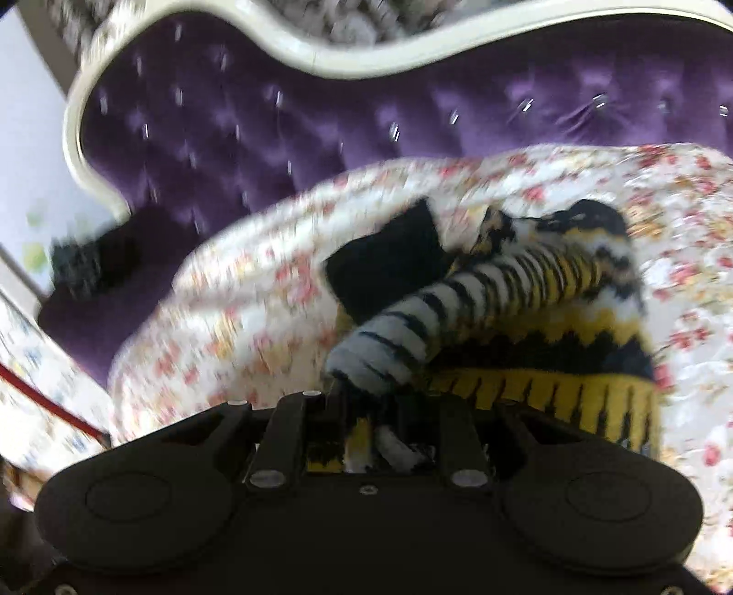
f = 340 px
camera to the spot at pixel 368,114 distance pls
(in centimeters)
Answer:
Approximately 42.3 cm
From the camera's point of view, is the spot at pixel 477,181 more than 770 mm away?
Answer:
No
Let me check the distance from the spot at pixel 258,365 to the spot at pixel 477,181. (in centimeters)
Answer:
Approximately 28.0 cm
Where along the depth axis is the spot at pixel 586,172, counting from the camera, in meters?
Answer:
Approximately 0.270 m
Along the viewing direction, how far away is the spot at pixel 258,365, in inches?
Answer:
Approximately 11.4 in
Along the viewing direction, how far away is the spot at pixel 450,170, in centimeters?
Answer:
Approximately 37.2 cm
